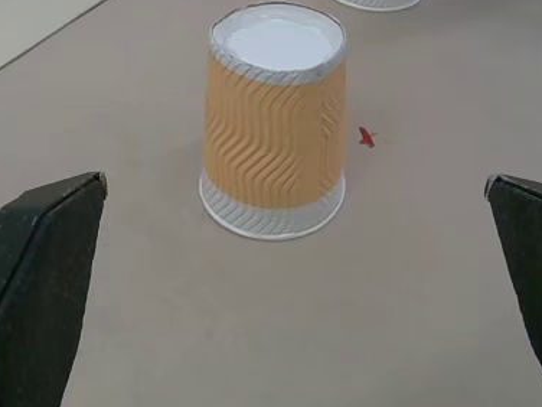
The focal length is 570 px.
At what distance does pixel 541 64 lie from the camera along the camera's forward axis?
0.34 metres

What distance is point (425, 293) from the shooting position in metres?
0.24

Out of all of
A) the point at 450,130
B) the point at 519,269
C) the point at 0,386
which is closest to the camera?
the point at 0,386

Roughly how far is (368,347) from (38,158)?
0.18 m

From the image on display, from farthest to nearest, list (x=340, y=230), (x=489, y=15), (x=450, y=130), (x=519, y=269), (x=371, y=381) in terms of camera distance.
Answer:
(x=489, y=15) → (x=450, y=130) → (x=340, y=230) → (x=371, y=381) → (x=519, y=269)

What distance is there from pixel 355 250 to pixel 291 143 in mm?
60

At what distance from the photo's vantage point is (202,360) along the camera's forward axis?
21.5 cm

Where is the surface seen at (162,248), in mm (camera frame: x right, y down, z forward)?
(-47, 19, 248)

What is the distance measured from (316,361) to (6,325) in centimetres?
16.5

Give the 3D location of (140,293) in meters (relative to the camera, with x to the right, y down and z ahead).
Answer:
(-0.053, 0.036, 0.233)

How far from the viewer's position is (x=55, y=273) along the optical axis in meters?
0.08

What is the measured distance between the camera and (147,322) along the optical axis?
0.734 feet

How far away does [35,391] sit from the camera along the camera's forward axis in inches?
2.79

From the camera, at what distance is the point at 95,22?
36.5 cm

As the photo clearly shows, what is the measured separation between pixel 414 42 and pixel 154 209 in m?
0.20

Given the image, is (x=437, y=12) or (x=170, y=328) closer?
(x=170, y=328)

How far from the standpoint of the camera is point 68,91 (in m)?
0.32

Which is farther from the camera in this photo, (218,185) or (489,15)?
(489,15)

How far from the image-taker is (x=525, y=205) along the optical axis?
0.307 ft

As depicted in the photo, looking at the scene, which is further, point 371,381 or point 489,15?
point 489,15

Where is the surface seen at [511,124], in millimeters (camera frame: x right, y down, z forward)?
(128, -42, 305)

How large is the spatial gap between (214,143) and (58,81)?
0.468ft

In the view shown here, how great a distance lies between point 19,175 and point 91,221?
20.2 centimetres
